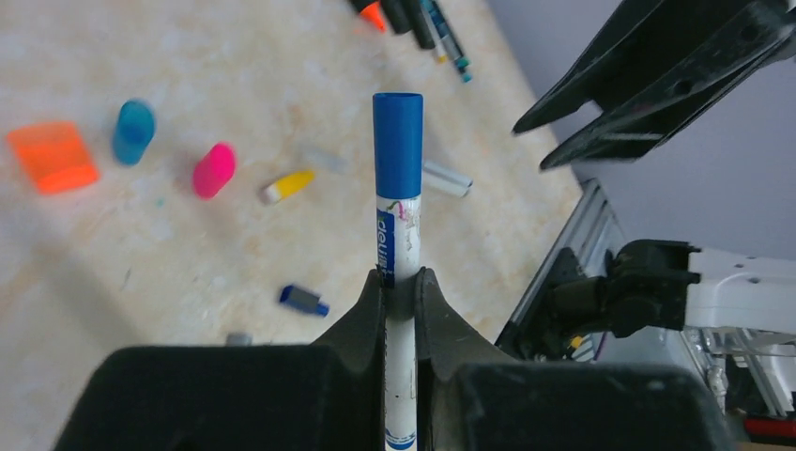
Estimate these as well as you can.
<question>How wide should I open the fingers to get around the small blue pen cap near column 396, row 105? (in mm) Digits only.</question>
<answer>15</answer>
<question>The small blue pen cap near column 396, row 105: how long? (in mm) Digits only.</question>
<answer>32</answer>
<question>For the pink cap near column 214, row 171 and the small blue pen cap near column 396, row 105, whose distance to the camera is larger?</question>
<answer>pink cap</answer>
